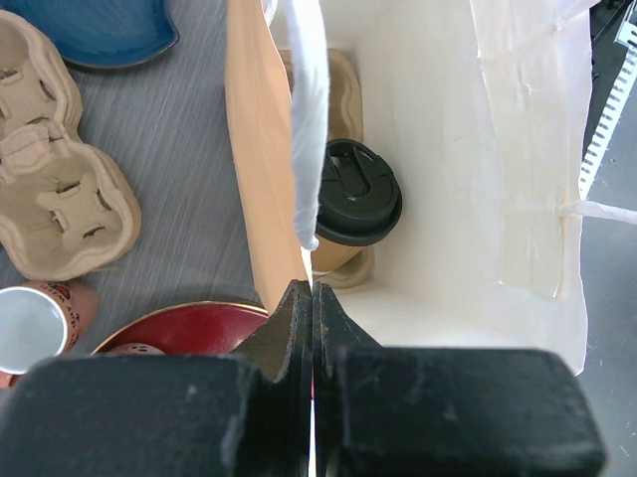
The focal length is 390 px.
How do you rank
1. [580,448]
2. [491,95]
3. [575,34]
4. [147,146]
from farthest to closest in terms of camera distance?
[147,146], [491,95], [575,34], [580,448]

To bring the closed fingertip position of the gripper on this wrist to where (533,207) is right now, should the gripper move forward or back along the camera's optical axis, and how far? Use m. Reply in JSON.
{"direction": "forward", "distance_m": 0.076}

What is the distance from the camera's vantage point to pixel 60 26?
339 millimetres

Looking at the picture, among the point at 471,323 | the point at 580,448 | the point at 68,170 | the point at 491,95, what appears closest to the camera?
the point at 580,448

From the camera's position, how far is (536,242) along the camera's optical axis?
226 mm

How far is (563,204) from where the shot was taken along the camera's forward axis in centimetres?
21.3

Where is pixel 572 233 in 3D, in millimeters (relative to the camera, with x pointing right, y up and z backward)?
(139, 4, -212)

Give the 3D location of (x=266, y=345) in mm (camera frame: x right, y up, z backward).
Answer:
(-12, -23, -85)

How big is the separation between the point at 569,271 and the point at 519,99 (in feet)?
0.335

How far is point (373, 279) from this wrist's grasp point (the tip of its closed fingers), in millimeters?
253

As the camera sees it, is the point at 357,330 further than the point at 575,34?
No

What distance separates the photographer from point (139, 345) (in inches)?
14.83

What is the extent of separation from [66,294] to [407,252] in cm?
28.5

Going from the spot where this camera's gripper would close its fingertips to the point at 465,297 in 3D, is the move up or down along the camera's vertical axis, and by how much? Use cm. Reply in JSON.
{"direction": "down", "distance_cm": 2.1}

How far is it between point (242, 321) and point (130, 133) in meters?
0.213

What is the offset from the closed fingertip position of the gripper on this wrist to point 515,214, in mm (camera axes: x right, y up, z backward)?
(122, 34, -86)

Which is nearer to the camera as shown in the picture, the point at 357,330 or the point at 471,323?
the point at 357,330

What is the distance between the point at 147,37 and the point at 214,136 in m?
0.102

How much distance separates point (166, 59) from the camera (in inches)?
14.73

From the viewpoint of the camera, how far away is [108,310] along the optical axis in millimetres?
385

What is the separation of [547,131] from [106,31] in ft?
1.211

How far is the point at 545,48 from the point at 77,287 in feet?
1.285

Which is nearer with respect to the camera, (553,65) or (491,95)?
(553,65)

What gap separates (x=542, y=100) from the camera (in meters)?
0.217

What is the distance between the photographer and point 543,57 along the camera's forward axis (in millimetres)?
213

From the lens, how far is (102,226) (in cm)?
35.7

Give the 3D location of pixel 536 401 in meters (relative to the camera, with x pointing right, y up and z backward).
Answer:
(0.018, -0.013, -0.032)
